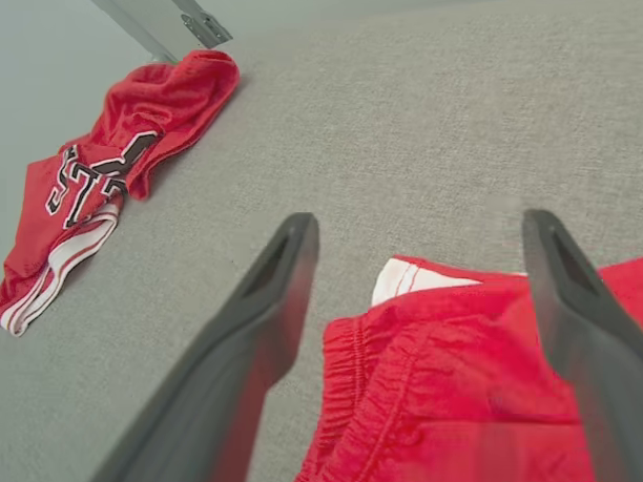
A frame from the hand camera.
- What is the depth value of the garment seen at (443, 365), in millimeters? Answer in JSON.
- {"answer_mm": 179}
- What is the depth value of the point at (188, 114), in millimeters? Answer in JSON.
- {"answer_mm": 451}
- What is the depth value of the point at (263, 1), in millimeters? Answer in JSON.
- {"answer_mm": 813}
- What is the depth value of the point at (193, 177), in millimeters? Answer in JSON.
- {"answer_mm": 413}
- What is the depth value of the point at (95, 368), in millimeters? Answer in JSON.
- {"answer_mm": 373}
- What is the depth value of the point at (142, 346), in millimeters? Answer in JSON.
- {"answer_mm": 350}
